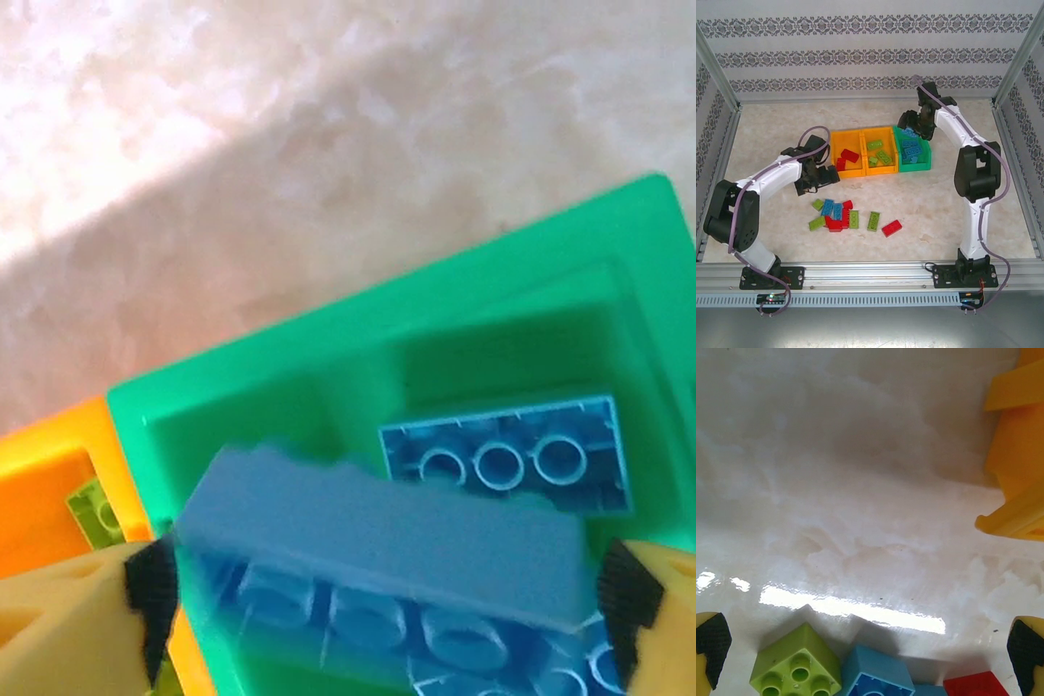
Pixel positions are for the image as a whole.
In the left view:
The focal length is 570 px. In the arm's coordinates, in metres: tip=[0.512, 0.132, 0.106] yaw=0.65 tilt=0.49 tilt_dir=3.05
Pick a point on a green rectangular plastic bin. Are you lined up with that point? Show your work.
Green rectangular plastic bin: at (426, 312)
Spot straight below the gripper: (476, 454)
Error right in the image ~ 0.002 m
Error up in the image ~ 0.041 m
Image right, in the arm's axes = (cos(yaw), sin(yaw)) = (cos(0.65), sin(0.65)) = (0.796, 0.605)
Image up, in the arm's axes = (-sin(yaw), cos(yaw)) = (-0.605, 0.796)
Move = error right * image right + error up * image up = 0.002 * (0.796, 0.605) + 0.041 * (-0.605, 0.796) = (-0.023, 0.034) m
Target = tip + move = (0.512, 0.132) + (-0.023, 0.034) = (0.489, 0.166) m
Distance to move = sqrt((-0.023)**2 + 0.034**2) = 0.041 m
Lined up (within 0.02 m)? 0.041 >= 0.02, so no
